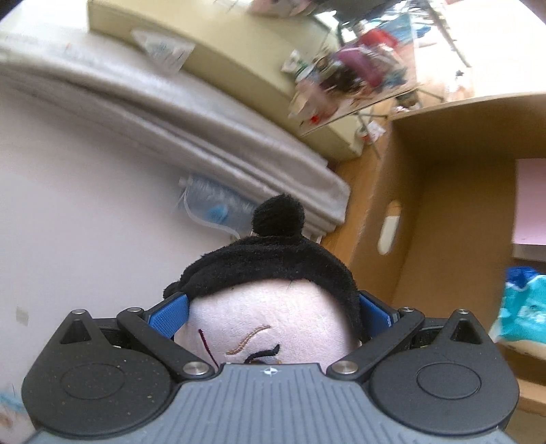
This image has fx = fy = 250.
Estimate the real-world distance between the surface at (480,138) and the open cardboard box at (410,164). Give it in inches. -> 4.4 in
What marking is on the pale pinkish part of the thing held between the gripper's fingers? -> A curved brown line
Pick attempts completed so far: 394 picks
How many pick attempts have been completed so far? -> 394 picks
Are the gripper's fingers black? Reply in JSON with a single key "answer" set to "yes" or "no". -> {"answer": "yes"}
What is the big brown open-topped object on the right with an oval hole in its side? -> It is an open cardboard box with a handle hole.
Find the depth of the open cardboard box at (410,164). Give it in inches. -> 12.1 in
